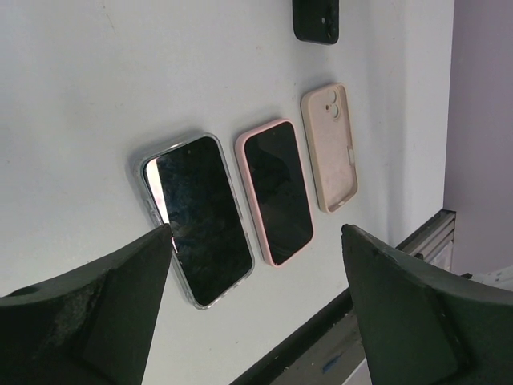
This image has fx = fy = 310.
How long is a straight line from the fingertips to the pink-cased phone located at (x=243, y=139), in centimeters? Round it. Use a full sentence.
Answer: Distance from the claw tips to the pink-cased phone located at (x=243, y=139) is estimated at 15 cm.
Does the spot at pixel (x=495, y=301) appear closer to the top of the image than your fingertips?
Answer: No.
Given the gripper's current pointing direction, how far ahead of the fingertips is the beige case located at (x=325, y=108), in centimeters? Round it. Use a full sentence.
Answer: Only counting the approach direction, the beige case is forward of the fingertip plane by 23 cm.
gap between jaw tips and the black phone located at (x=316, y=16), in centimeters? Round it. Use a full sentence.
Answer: Measured from the fingertips, the black phone located at (x=316, y=16) is 28 cm away.
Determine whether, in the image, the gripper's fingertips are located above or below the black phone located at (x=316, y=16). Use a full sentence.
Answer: The gripper's fingertips appear below the black phone located at (x=316, y=16) in the image.
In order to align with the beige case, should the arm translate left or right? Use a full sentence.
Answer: In the photo, the beige case is found to the right of the gripper.
